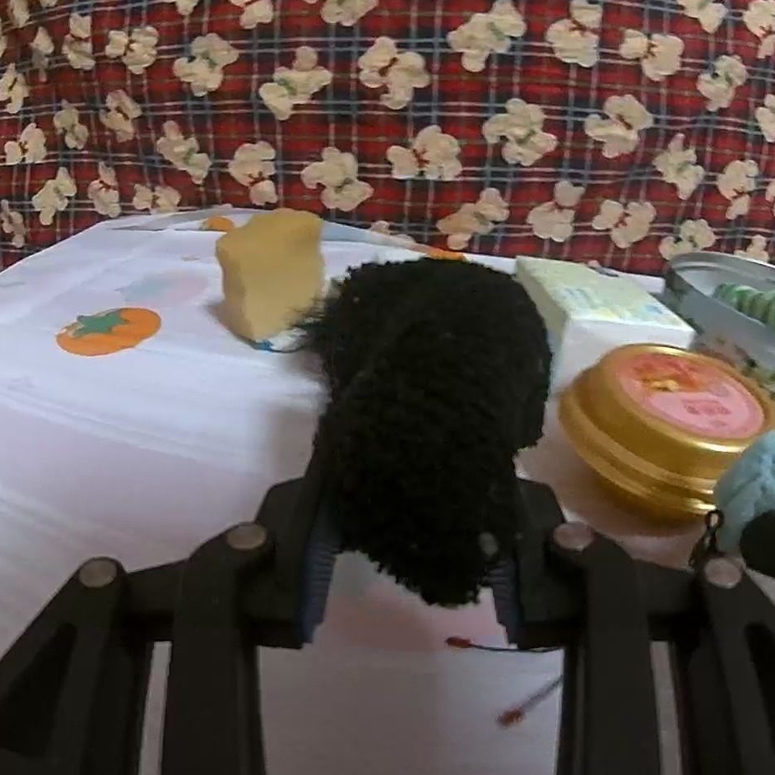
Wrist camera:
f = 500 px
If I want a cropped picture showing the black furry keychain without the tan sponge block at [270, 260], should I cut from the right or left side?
Left
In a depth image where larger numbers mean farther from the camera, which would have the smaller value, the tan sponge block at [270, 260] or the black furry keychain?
The black furry keychain
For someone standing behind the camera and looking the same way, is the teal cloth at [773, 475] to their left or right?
Right
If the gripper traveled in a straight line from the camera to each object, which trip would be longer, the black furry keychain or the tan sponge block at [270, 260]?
The tan sponge block
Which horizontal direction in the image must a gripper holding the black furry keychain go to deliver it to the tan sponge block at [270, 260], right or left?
Left
